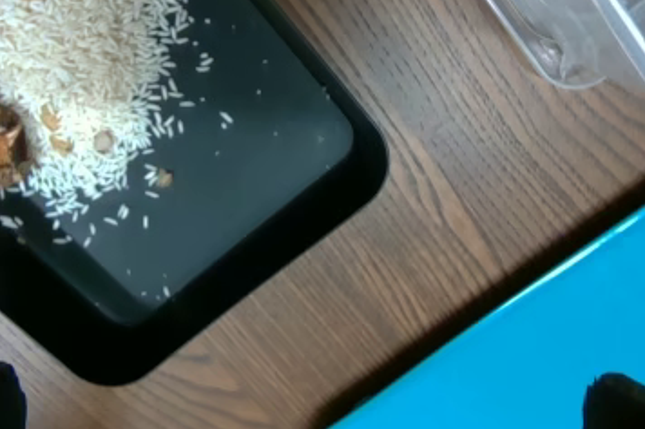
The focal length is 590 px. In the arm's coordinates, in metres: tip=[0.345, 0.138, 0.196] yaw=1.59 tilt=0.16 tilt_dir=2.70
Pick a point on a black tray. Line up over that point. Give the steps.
Black tray: pixel (278, 176)
Going straight down, the gripper lands at: (276, 129)
Offset right in the image ≈ 0.001 m
Offset up in the image ≈ -0.024 m
Image right, in the arm's axes = (cos(yaw), sin(yaw)) = (cos(1.59), sin(1.59)) = (-0.019, 1.000)
Image up, in the arm's axes = (-sin(yaw), cos(yaw)) = (-1.000, -0.019)
Move = offset right * image right + offset up * image up = 0.001 * (-0.019, 1.000) + (-0.024) * (-1.000, -0.019) = (0.024, 0.001) m
Goal = tip + move = (0.345, 0.138) + (0.024, 0.001) = (0.369, 0.139) m
Distance to move = sqrt(0.024^2 + 0.001^2) = 0.024 m
Already lined up (within 0.02 m)? 0.024 >= 0.02, so no
